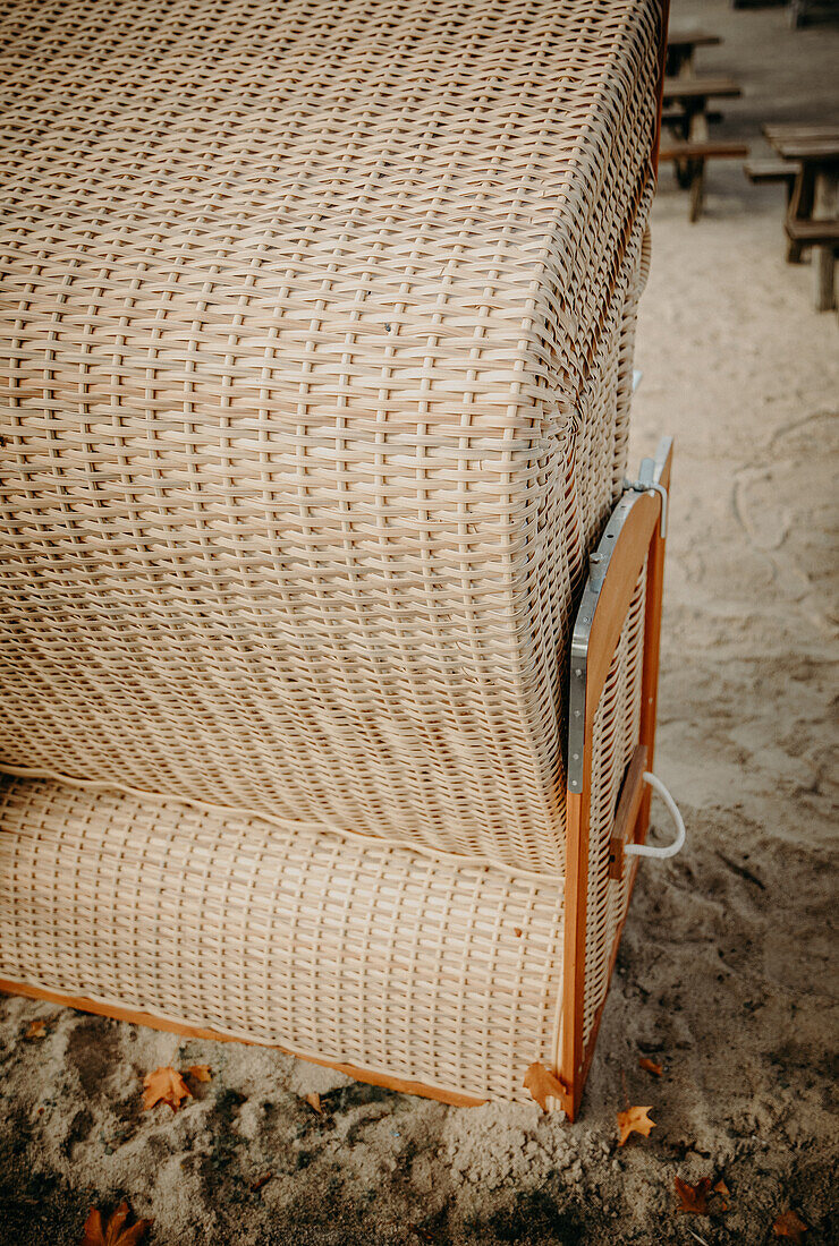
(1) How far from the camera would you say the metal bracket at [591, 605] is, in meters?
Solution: 1.601m.
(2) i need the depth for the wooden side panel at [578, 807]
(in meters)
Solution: 1.694m.
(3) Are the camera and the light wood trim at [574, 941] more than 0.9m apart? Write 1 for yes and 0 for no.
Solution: 1
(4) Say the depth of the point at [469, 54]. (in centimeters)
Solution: 161.5cm.
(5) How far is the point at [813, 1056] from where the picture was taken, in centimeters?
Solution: 208.0cm.
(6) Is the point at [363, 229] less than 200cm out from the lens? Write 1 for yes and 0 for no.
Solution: 1
